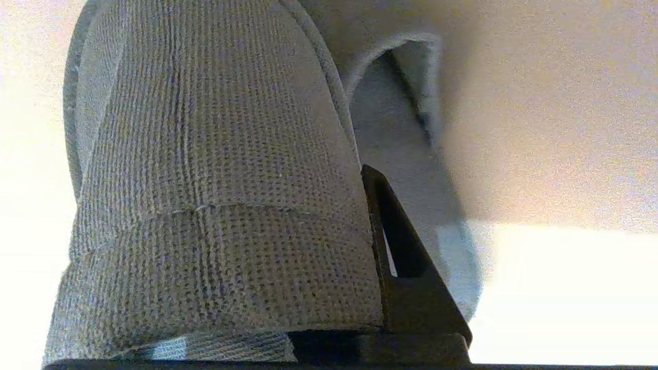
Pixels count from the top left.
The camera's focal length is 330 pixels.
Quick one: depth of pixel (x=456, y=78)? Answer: 18.1 cm
